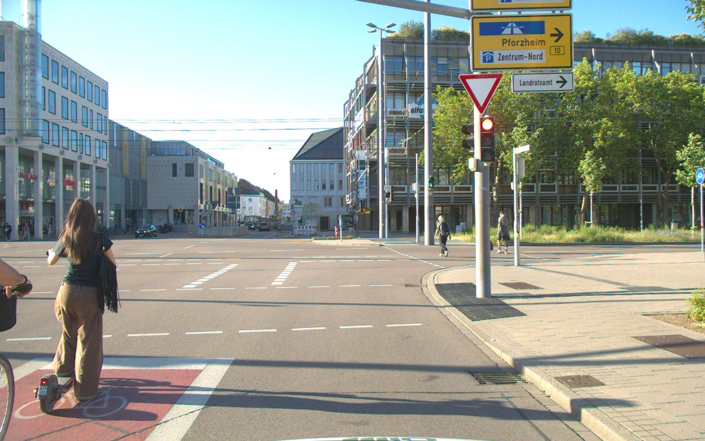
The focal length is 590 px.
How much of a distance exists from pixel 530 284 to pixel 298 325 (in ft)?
22.0

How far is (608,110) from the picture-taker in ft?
193

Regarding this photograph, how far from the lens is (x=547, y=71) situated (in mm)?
11355

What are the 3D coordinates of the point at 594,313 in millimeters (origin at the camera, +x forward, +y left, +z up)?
(8965, -3571, -1389)

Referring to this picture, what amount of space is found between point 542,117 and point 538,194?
12.2 meters

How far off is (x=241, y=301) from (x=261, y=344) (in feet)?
12.3

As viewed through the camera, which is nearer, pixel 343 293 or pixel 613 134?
pixel 343 293

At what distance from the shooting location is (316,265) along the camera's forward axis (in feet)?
61.8

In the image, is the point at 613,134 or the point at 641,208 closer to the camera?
the point at 613,134

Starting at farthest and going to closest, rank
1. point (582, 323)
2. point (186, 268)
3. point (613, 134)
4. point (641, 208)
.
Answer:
1. point (641, 208)
2. point (613, 134)
3. point (186, 268)
4. point (582, 323)

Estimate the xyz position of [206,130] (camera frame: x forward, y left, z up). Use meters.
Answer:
(36.25, 9.30, 5.01)

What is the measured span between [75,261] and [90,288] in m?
0.24

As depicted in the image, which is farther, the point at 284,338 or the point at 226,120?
the point at 226,120

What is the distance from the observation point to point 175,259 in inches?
842

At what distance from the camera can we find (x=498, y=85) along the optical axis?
36.7ft

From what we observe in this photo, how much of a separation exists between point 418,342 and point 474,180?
61.0 meters

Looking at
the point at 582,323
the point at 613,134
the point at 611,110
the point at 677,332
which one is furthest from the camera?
the point at 611,110

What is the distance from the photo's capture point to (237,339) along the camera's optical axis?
738 centimetres

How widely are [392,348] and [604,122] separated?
54092 mm

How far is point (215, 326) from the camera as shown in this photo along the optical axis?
831 cm

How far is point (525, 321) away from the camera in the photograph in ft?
28.1

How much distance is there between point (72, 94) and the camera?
7411 cm

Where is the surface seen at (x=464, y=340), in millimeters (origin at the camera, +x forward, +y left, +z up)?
(7530, -1349, -1489)
